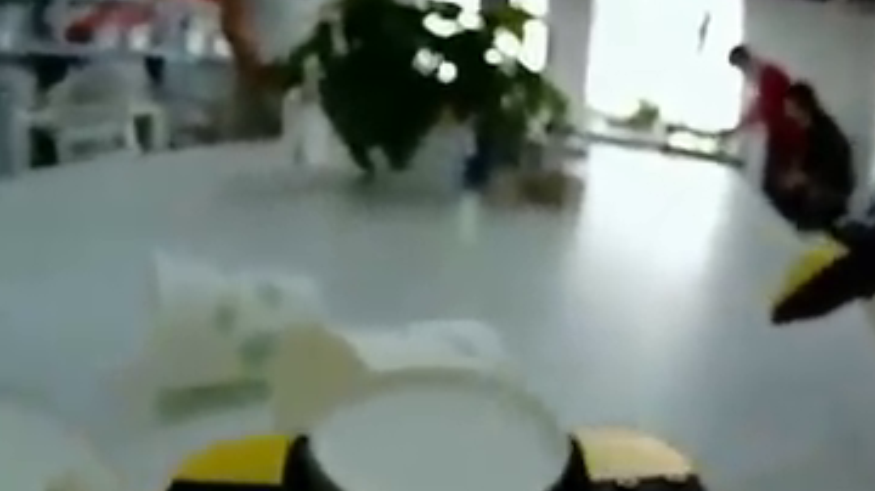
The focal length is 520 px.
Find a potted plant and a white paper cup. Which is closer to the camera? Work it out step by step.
Potted plant: pixel (397, 66), depth ≈ 61.9 cm
White paper cup: pixel (441, 470), depth ≈ 8.7 cm
Compare the depths: 8.7 < 61.9
Answer: white paper cup
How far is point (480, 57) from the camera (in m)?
0.647
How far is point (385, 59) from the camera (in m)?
0.619
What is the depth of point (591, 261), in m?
0.490
